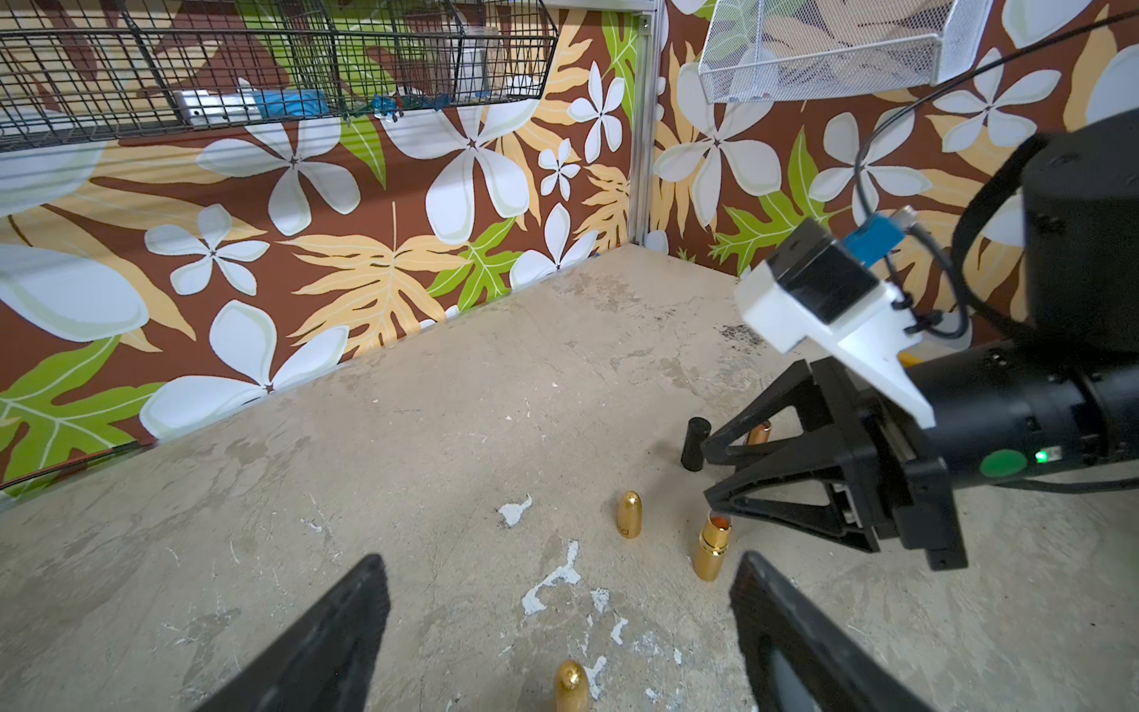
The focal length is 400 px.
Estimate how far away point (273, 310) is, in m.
0.493
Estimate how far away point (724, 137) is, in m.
0.700
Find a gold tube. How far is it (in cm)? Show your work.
Location: (630, 500)
Edge pixels: (629, 490), (629, 538)
Size in the image = 538 - 490 = 48 px
True size ~ 4.0 cm
Distance = focal length * true size / size in the image = 400 * 4.0 / 48 = 33.3 cm
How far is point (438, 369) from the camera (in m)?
0.518
